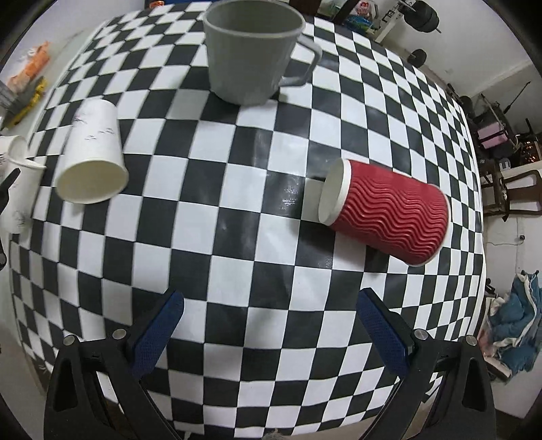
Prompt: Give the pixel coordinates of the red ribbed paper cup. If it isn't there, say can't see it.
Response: (386, 213)

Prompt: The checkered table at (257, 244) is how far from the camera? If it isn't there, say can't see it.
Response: Approximately 7.5 inches

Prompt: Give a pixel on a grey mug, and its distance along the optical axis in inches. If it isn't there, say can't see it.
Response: (250, 50), 4.5 inches

